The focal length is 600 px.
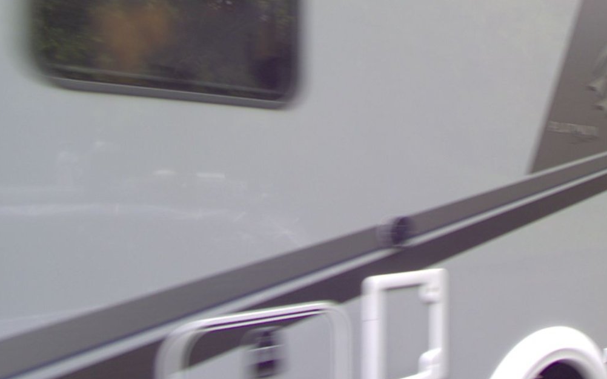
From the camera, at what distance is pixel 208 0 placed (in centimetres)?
170

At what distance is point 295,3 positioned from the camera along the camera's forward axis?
183cm

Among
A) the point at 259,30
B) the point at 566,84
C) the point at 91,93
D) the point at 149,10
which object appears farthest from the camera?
the point at 566,84

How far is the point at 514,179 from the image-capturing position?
7.38 feet

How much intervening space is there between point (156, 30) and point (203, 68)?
0.20m

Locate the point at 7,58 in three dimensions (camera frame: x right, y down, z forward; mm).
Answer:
(-610, -267, 1367)

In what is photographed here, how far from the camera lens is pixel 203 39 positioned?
1.83 metres

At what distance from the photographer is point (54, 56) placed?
149 cm

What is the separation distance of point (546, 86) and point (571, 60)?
0.20 meters

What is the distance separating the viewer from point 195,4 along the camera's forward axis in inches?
71.5

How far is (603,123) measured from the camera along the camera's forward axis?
265 cm

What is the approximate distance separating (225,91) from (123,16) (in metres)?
0.31

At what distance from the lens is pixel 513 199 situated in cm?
218

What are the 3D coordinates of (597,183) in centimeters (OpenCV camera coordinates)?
(135, -3, 261)

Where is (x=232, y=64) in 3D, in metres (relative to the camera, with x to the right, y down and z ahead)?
(-0.19, -0.33, 1.72)

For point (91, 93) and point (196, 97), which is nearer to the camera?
point (91, 93)

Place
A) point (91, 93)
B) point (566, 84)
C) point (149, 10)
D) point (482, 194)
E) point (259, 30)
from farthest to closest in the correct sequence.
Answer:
point (566, 84), point (482, 194), point (259, 30), point (149, 10), point (91, 93)

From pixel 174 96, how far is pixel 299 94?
40cm

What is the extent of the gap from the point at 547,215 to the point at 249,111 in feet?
4.85

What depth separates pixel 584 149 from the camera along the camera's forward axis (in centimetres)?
255

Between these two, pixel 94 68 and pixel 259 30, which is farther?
pixel 259 30

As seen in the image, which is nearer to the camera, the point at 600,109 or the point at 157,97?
the point at 157,97

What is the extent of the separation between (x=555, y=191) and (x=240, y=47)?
1.50 metres
